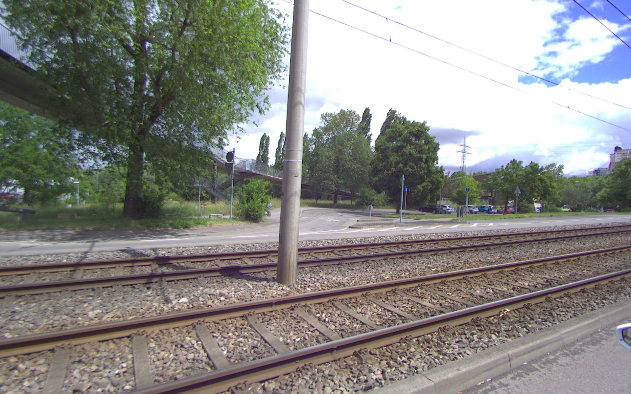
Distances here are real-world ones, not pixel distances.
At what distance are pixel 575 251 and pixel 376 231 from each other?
21.8 ft

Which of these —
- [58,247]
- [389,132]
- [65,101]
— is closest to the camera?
[58,247]

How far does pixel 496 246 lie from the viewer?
10.5m

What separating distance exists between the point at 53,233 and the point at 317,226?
11.0 meters

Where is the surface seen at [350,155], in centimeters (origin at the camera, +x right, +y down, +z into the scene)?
(474, -613, 4686)

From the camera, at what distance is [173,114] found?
12541 mm

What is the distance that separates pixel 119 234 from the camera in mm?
11998

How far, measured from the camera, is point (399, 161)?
35.4 m

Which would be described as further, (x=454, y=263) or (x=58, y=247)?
(x=58, y=247)

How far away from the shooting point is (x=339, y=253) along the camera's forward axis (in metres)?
7.67

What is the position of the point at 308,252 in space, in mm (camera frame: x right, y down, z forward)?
(-242, 1350, 8526)

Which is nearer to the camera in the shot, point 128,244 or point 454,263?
point 454,263

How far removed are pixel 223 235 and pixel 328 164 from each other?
35.7 m

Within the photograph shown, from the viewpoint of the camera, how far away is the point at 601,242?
11.9 m

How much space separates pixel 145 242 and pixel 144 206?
796cm

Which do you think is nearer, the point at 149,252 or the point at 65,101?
the point at 149,252

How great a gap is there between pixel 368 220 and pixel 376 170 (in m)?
20.4

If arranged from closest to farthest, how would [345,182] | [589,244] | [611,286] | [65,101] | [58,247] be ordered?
[611,286], [58,247], [589,244], [65,101], [345,182]

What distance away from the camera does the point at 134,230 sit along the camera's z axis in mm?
12796

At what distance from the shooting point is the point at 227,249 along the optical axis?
7801 mm

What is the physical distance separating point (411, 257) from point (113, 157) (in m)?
12.7

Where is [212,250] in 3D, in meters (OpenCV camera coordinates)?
(-2.49, 1.16, 7.65)

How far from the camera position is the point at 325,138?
158 feet
